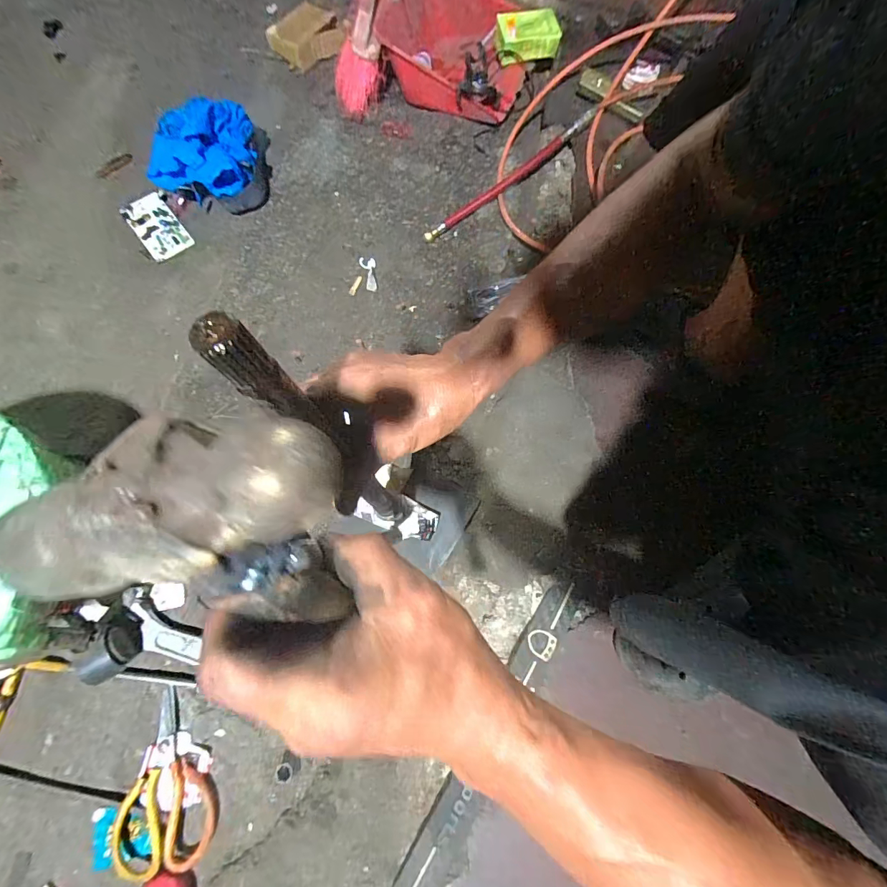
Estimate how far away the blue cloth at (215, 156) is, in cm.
70.4
